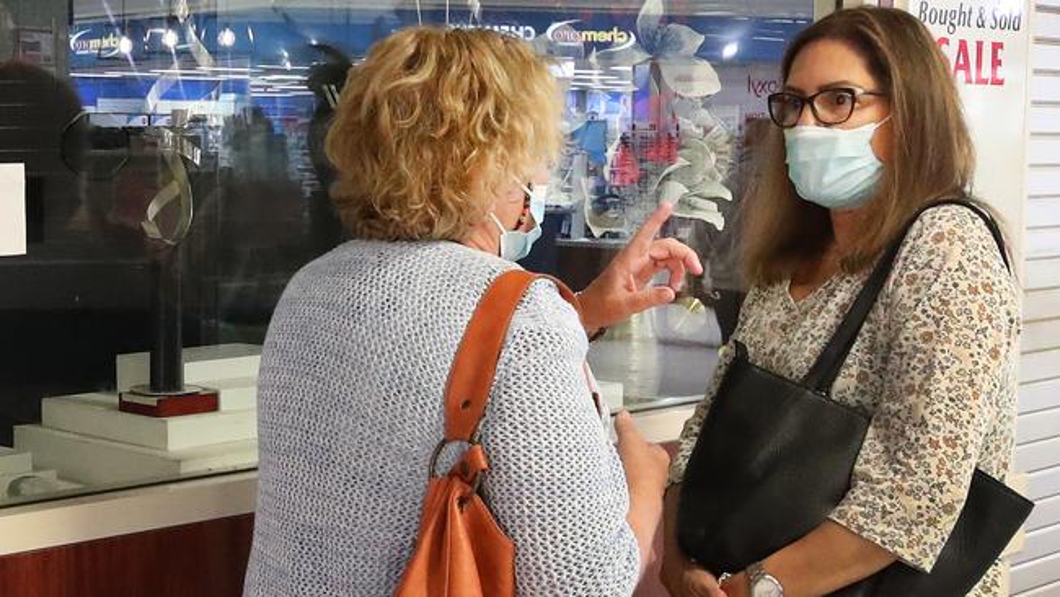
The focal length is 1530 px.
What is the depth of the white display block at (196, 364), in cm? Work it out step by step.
Endpoints: (115, 372), (259, 361)
True size ≈ 28.2 cm
Size in pixels = √((259 - 115)² + (372 - 361)²) = 144 px
Depth = focal length · true size / size in pixels = 1530 · 28.2 / 144 = 299.6 cm
